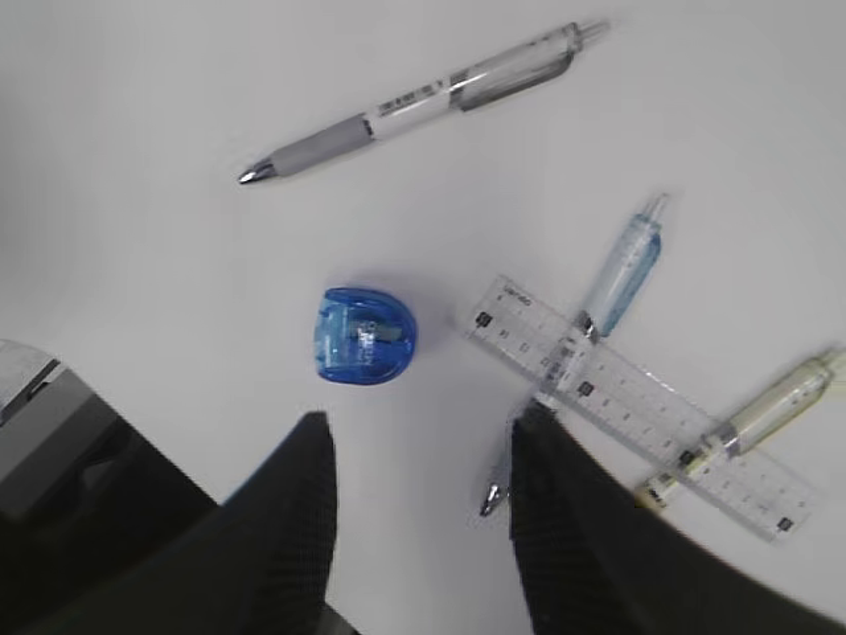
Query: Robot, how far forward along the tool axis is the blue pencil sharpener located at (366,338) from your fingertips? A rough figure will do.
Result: 0.12 meters.
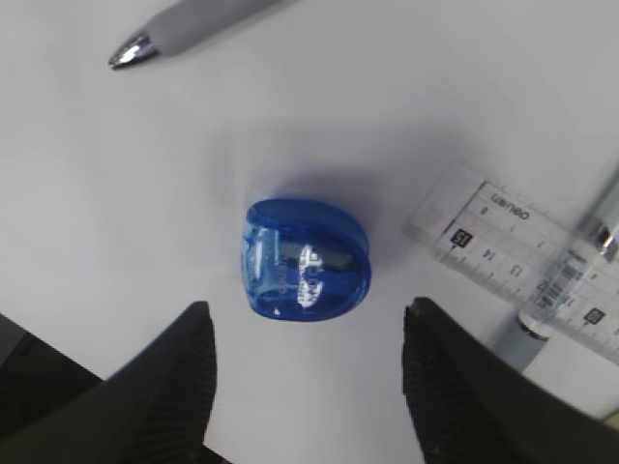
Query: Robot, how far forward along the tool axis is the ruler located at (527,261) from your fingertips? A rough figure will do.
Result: 0.02 meters.
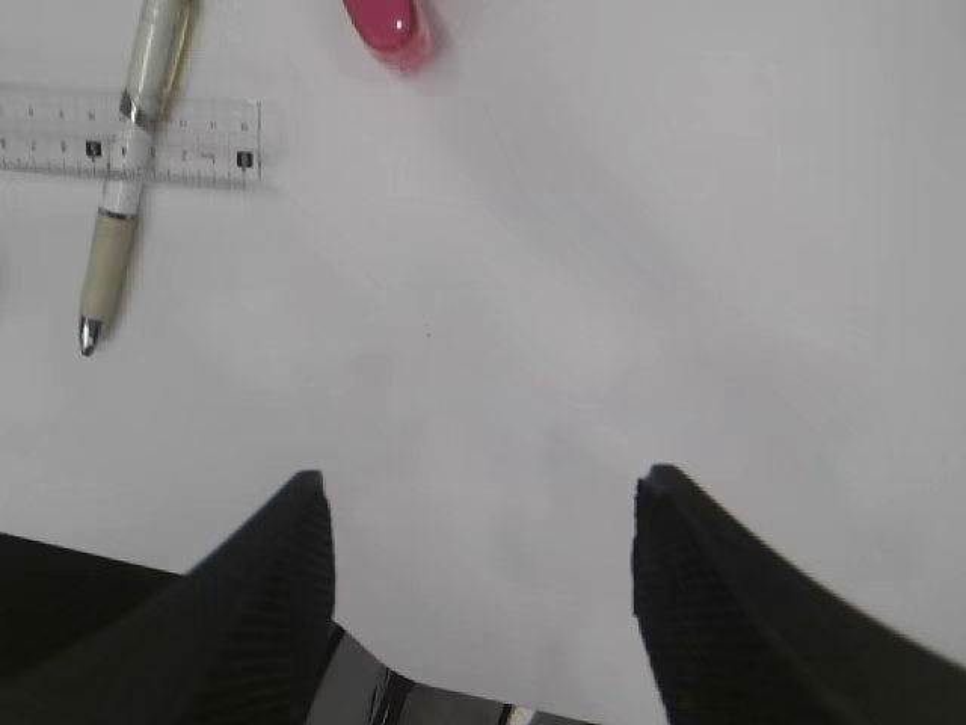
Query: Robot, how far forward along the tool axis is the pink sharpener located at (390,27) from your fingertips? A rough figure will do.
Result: 0.13 meters.
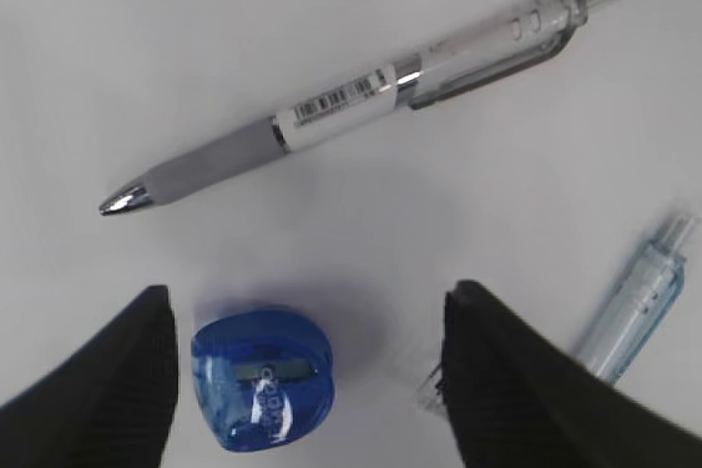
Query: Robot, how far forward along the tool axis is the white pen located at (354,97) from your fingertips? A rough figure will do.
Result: 0.05 meters.
